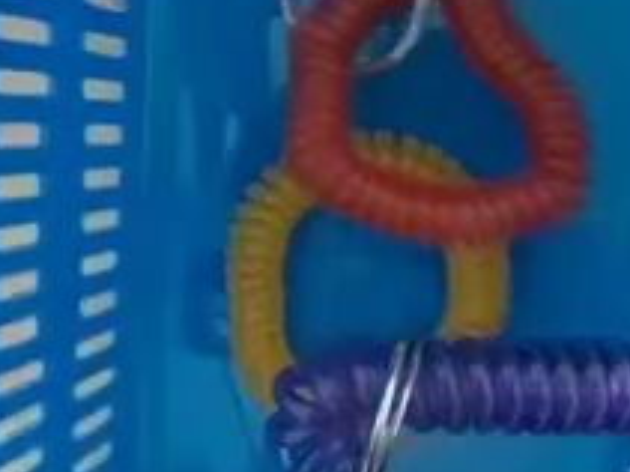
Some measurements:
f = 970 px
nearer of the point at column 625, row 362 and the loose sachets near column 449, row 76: Not in frame.
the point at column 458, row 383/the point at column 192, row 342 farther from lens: The point at column 192, row 342.
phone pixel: Not found.
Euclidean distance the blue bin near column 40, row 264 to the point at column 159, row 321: 36 mm.
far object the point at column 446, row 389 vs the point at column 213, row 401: The point at column 213, row 401.
